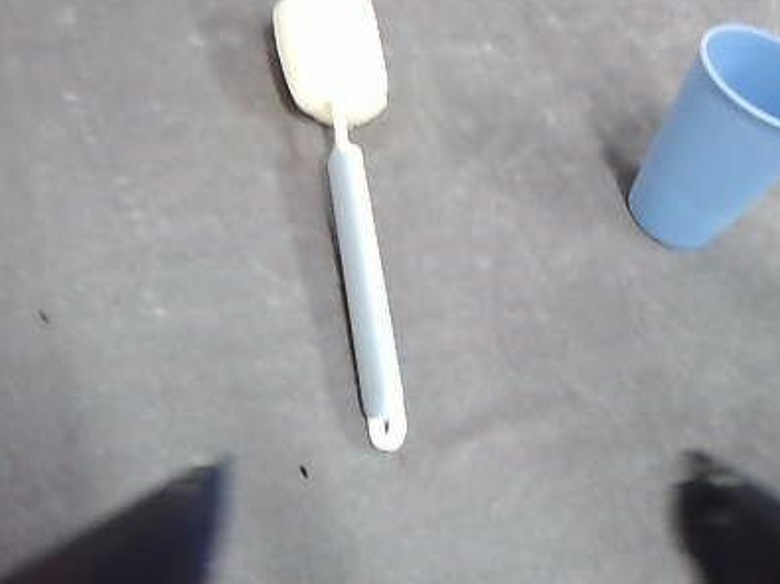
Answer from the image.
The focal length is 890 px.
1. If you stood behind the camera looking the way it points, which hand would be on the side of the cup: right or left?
right
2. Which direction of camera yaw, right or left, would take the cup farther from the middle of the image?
left
